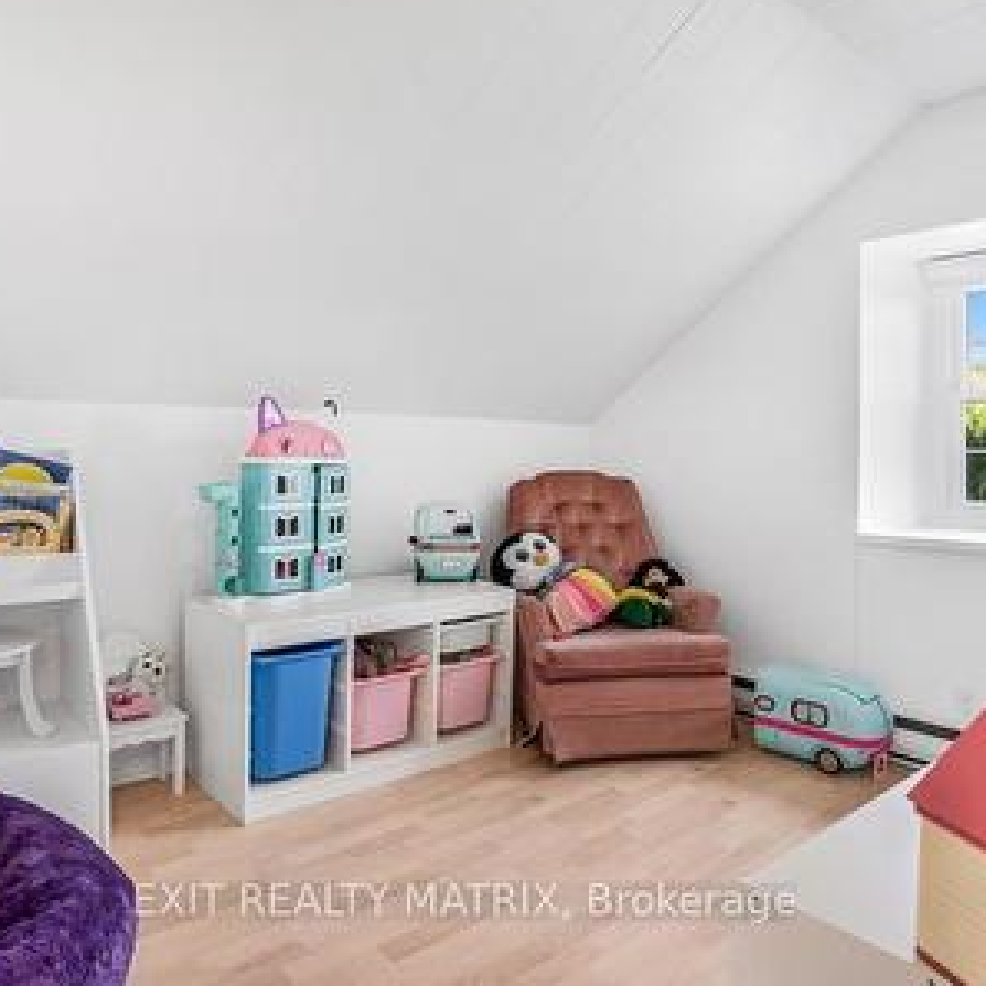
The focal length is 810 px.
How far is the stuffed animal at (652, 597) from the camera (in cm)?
317.7
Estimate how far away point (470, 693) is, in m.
2.95
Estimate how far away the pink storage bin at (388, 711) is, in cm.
275.4
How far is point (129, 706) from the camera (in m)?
2.53
